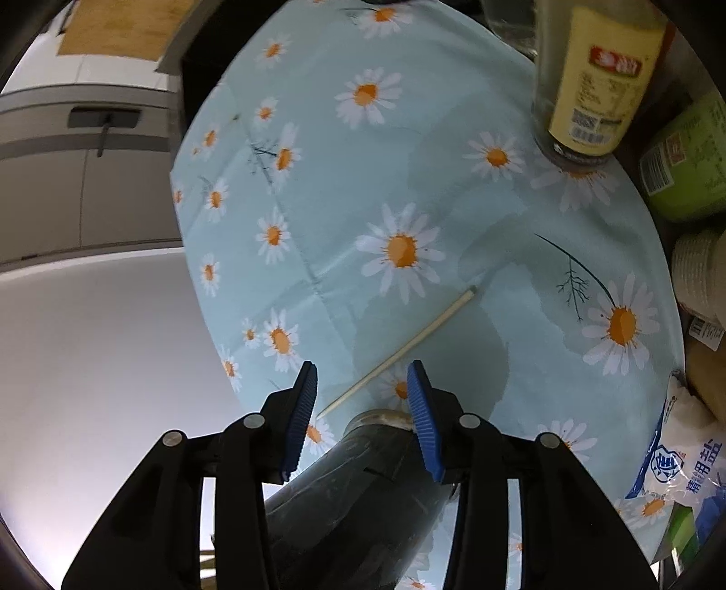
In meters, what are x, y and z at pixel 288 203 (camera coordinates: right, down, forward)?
(-0.066, -0.090, 0.243)

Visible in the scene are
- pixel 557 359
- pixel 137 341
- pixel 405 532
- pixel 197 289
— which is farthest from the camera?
pixel 137 341

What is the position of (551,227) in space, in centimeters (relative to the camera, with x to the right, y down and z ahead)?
(11.6, -4.4, 13.5)

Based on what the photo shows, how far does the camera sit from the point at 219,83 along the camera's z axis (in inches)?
11.48

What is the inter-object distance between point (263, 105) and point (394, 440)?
1.161 ft

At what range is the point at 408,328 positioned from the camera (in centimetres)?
19.9

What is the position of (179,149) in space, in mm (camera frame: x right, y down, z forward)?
(-330, -276, 374)

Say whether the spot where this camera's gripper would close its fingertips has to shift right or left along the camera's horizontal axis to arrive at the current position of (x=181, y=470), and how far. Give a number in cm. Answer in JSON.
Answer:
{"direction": "left", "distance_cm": 4.7}

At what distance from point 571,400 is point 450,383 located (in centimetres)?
9.2

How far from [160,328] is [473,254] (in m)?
1.501

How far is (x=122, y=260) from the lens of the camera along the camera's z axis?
1089 millimetres

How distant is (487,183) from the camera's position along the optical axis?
0.152 meters

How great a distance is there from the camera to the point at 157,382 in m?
1.045

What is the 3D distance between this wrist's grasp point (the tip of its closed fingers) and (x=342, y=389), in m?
0.123

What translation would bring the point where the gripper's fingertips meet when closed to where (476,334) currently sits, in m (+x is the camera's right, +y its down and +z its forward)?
(0.076, -0.014, 0.043)

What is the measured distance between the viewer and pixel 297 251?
245 millimetres

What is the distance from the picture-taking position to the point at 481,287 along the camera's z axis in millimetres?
166

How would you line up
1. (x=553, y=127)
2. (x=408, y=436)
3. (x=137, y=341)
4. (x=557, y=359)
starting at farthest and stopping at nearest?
(x=137, y=341), (x=408, y=436), (x=557, y=359), (x=553, y=127)

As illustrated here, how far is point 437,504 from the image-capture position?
0.511 feet

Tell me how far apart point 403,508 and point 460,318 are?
12.9cm

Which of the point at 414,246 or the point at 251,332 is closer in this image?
the point at 414,246

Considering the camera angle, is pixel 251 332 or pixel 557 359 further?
pixel 251 332

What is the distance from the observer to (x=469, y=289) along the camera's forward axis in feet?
0.560

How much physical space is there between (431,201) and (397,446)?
0.171 metres

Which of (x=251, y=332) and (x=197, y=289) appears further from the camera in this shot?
(x=197, y=289)

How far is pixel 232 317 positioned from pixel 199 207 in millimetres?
174

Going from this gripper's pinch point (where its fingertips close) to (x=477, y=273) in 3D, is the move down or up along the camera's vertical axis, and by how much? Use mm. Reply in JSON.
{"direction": "up", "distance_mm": 54}
